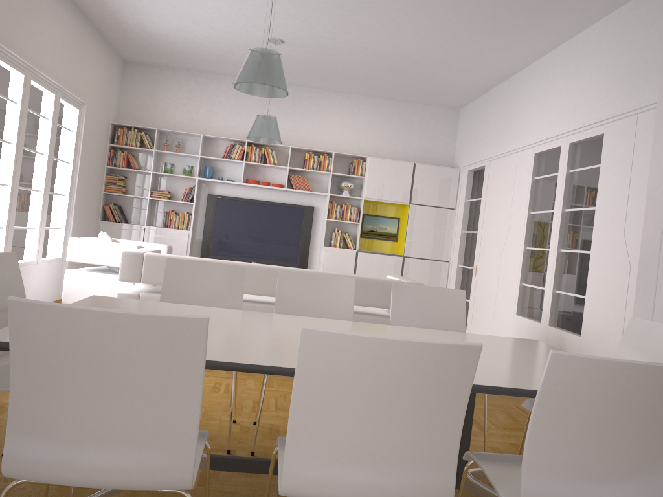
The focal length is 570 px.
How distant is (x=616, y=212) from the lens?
15.8ft

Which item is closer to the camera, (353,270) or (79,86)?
(79,86)

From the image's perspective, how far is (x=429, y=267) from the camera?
8998 millimetres

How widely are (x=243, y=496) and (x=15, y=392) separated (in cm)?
135

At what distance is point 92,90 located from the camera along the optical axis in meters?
7.54

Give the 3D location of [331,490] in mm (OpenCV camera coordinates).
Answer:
(1, 662, 1497)

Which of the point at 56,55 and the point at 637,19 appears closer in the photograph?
the point at 637,19

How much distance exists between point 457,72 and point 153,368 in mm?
6885

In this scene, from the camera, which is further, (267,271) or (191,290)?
(267,271)

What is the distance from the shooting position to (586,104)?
5497 mm

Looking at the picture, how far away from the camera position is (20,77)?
553 cm

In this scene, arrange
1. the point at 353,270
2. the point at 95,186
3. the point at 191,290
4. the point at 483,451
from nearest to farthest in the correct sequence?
the point at 483,451 → the point at 191,290 → the point at 95,186 → the point at 353,270

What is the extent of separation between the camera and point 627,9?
16.4 ft

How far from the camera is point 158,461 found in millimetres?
1458

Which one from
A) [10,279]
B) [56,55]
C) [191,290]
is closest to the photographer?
[10,279]

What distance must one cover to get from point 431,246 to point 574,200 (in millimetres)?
3524

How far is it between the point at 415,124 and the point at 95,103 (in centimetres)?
482

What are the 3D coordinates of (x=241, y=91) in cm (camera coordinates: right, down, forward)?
(-73, -118, 468)

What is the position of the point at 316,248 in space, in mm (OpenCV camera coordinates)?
(-231, 186, 9104)

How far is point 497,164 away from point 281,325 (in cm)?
562

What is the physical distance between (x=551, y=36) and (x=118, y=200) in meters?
6.40

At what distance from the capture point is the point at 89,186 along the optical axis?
7858mm

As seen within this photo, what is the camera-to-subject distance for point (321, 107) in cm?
918
